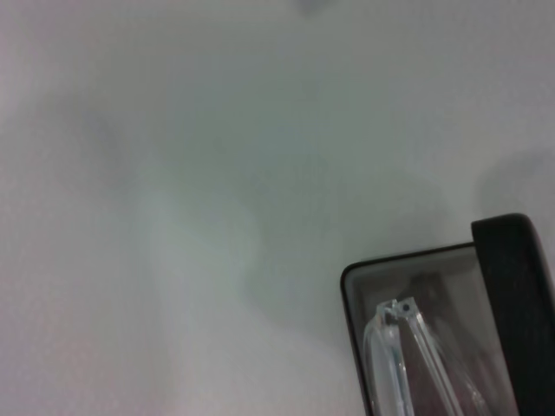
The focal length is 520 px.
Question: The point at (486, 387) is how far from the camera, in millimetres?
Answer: About 215 mm from the camera.

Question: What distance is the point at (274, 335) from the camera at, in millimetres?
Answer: The camera is 229 mm from the point at (274, 335).

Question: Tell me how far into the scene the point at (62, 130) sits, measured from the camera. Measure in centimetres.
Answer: Depth: 26.1 cm.

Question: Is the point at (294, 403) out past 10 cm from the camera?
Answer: Yes.

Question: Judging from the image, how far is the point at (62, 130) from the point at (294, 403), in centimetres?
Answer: Best guess: 17.0 cm.

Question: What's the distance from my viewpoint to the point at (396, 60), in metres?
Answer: Estimated at 0.252 m.

